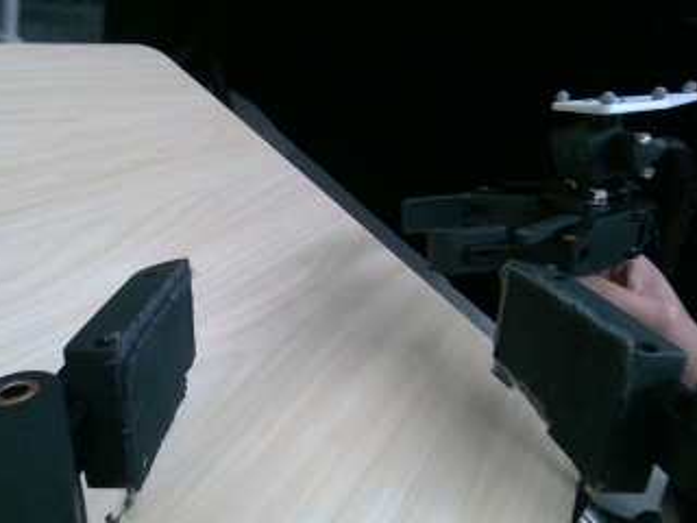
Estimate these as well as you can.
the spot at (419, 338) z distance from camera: 397 millimeters
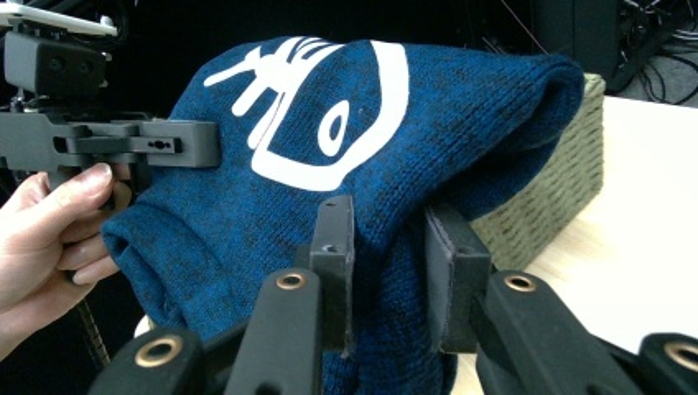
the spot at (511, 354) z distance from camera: 58 millimeters
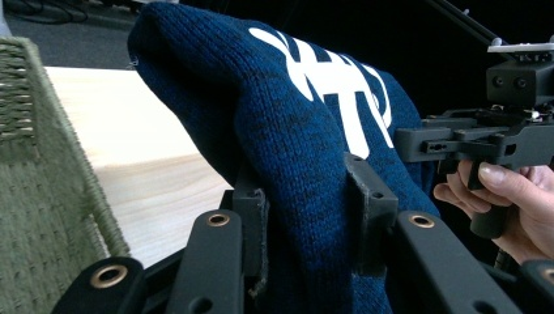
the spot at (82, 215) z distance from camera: 204 millimeters
